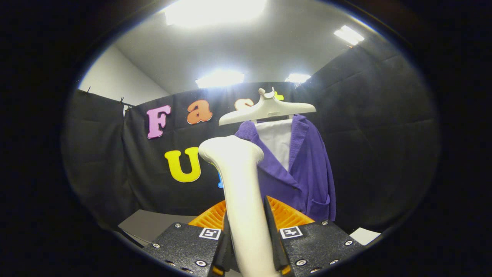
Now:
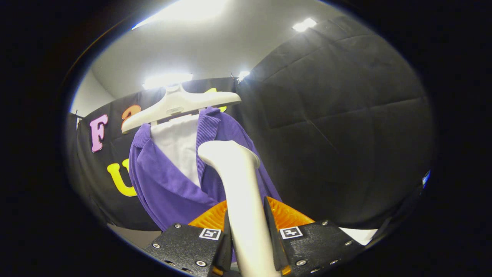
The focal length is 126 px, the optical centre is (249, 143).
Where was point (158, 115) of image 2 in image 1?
[258, 116]
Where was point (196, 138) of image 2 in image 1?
[290, 136]
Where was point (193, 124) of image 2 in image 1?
[288, 126]
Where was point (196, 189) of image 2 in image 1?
[287, 172]
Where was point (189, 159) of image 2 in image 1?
[283, 151]
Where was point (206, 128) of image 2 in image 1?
[299, 130]
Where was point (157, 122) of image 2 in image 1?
[257, 121]
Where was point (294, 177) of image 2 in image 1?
[339, 178]
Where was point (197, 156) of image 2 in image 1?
[291, 149]
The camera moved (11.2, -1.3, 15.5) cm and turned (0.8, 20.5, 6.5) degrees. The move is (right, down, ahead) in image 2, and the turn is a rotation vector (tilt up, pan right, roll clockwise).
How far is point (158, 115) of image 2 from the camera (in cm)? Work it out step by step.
Match in image 1: (258, 116)
Lens distortion: too large to triangulate
Depth by eye: about 27.5 cm
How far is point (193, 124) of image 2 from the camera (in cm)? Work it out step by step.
Match in image 1: (288, 126)
Lens distortion: too large to triangulate
Depth by eye: about 29.6 cm
